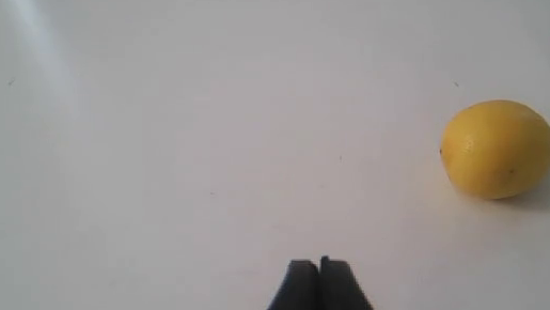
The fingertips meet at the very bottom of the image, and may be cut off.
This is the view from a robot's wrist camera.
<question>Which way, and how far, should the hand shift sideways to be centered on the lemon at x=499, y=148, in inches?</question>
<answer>right: 3.8</answer>
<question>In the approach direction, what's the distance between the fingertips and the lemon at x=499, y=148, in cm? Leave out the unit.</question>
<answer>15.7</answer>
